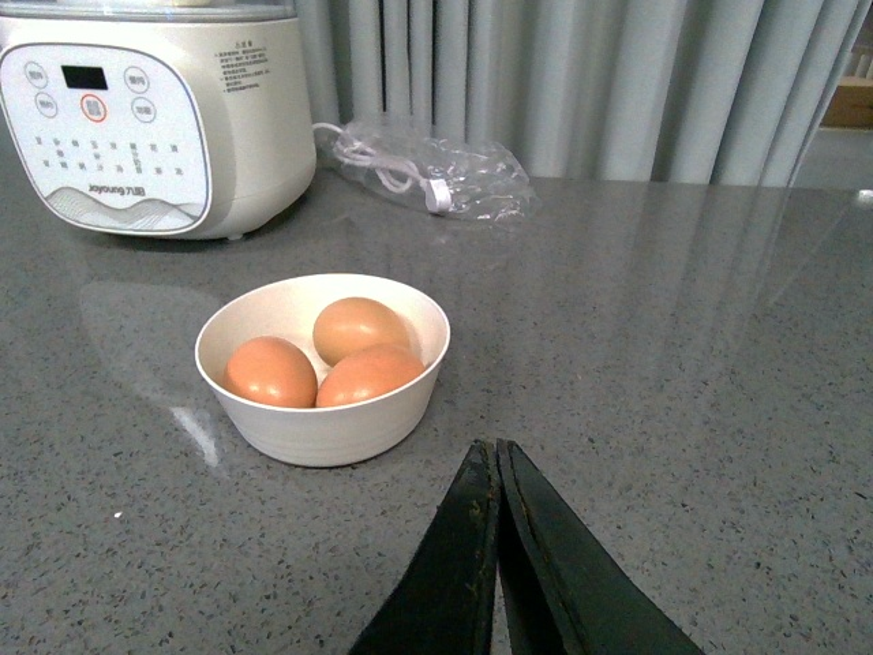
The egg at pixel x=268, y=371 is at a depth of 243 millimeters.
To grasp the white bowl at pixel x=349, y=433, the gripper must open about 105 millimeters.
